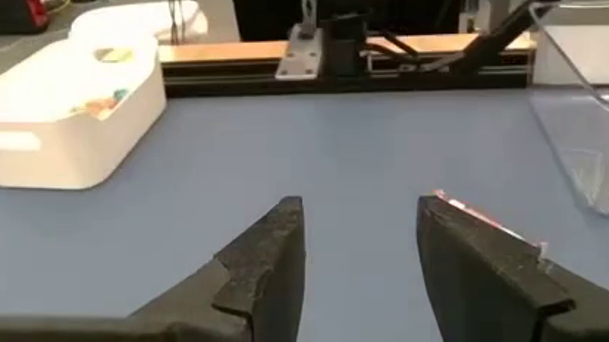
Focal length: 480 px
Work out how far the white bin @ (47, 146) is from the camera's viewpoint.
Around 419 millimetres.
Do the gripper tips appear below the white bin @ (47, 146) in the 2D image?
Yes.
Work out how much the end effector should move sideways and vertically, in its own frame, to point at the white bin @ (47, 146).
Left 250 millimetres; down 89 millimetres.
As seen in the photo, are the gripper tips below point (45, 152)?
Yes.
